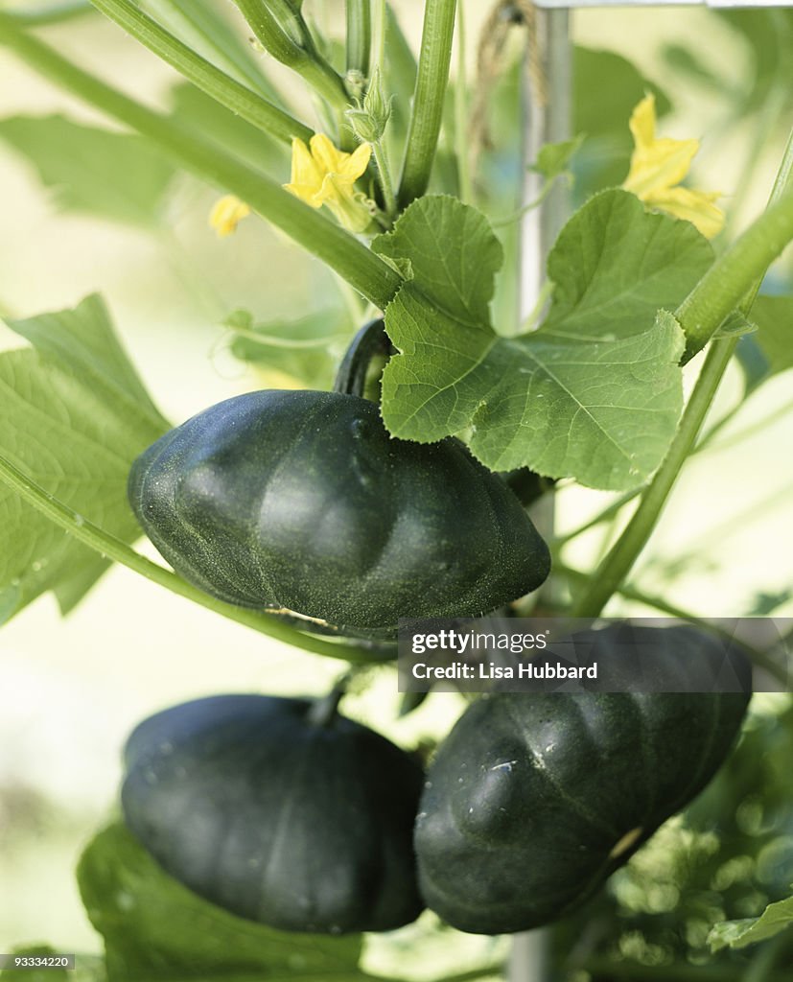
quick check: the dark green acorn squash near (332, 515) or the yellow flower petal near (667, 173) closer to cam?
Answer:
Comparing the dark green acorn squash near (332, 515) with the yellow flower petal near (667, 173), the nearer to the camera is the dark green acorn squash.
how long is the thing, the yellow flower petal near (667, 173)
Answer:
The longest visible dimension of the yellow flower petal near (667, 173) is 51 millimetres.
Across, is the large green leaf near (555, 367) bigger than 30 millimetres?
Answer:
yes
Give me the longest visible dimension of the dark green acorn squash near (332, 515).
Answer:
The actual length of the dark green acorn squash near (332, 515) is close to 125 millimetres.
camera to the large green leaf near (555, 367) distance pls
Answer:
The camera is separated from the large green leaf near (555, 367) by 533 millimetres.
